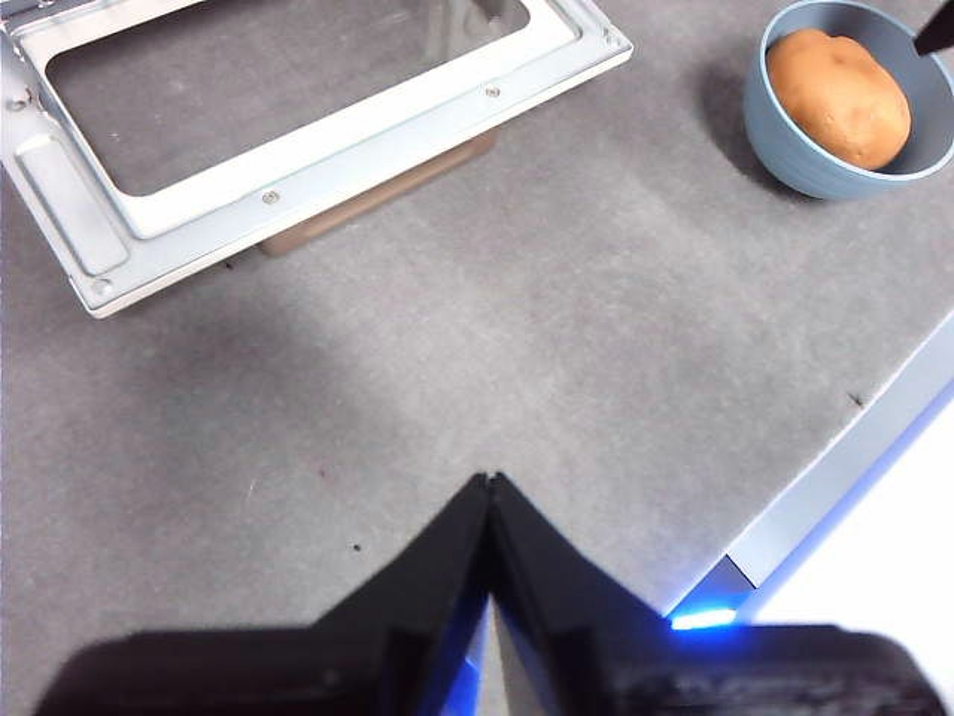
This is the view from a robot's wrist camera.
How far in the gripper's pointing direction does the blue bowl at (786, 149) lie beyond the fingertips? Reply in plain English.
Estimated 27.7 centimeters.
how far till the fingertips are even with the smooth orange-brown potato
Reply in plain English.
It's 29.1 centimeters.
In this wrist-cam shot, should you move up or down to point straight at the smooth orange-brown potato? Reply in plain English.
That's a move up.
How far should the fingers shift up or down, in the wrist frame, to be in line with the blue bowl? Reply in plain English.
Just 4.8 centimeters up.
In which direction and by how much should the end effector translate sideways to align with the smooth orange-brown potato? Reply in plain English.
Around 18.5 centimeters to the right.
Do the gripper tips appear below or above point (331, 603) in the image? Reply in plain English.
The gripper tips appear above point (331, 603) in the image.
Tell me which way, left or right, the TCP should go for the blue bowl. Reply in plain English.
Right for the blue bowl.
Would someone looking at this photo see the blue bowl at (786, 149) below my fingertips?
No.
